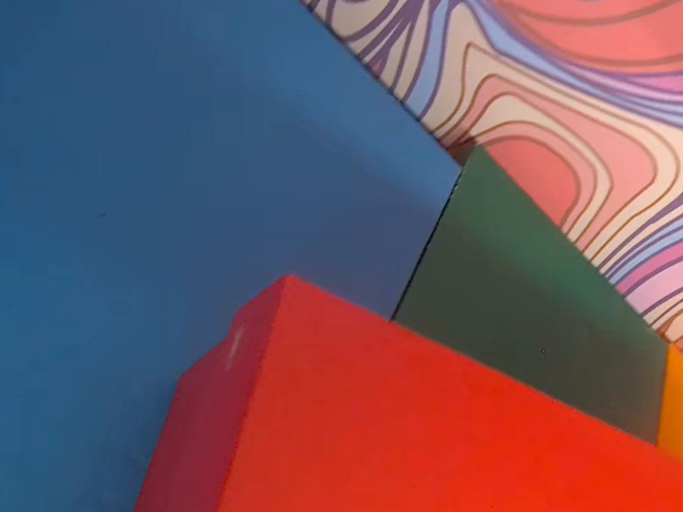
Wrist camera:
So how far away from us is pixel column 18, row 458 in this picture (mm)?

That's 244 mm.

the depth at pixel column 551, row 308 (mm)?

About 425 mm.

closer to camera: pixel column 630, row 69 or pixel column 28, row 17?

It looks like pixel column 28, row 17 is nearer.

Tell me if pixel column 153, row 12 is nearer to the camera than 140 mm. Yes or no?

no

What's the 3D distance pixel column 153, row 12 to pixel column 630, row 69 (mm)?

About 273 mm, straight-line.

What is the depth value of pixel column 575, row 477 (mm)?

Estimated at 212 mm.

